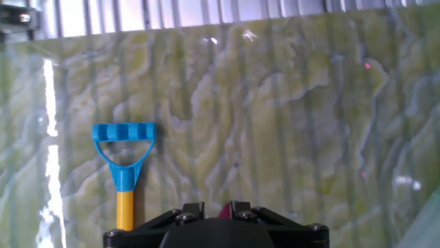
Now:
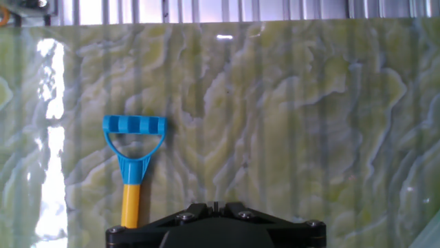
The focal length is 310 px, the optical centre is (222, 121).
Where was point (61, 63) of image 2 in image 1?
[47, 76]
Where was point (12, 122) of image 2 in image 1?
[2, 139]
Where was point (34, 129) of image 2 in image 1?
[25, 143]
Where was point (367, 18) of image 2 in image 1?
[344, 10]
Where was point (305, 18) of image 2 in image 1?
[284, 15]
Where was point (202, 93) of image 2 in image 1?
[188, 96]
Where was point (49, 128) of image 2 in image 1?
[40, 141]
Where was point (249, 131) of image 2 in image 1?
[238, 130]
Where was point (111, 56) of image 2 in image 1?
[96, 66]
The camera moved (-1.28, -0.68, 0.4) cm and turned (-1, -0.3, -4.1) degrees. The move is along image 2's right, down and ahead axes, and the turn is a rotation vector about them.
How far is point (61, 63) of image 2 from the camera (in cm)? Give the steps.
In image 1: (47, 76)
Lens distortion: small
With the camera's turn undone = (47, 76) rotated by (1, 0.3, 4.1) degrees = (52, 58)
Shift in x = 52 − 61 = -9 px, too small to triangulate
Depth by eye ≈ 41.0 cm
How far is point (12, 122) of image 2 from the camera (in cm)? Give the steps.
In image 1: (2, 139)
Lens distortion: small
With the camera's turn undone = (2, 139) rotated by (1, 0.3, 4.1) degrees = (4, 118)
Shift in x = 4 − 12 = -8 px, too small to triangulate
Depth by eye ≈ 40.9 cm
